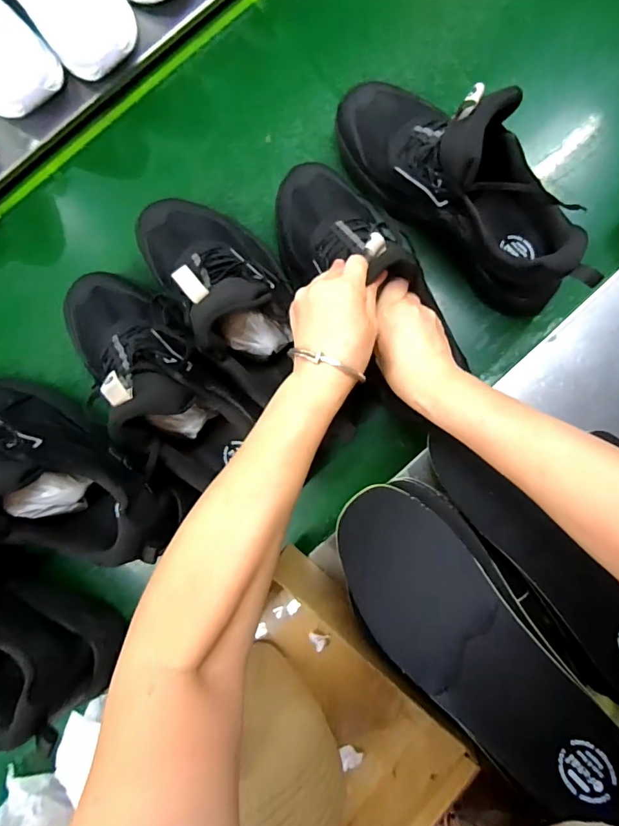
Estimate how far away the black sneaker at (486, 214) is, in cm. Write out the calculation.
Edge pixels: (400, 87), (519, 318)
Real size across the line of sight ~ 27.5 cm
Apparent size = sqrt((519 - 400)**2 + (318 - 87)**2) = 260 px
Focal length ~ 440 px
Distance from the camera = focal length * real size / apparent size = 440 * 27.5 / 260 = 46.5 cm
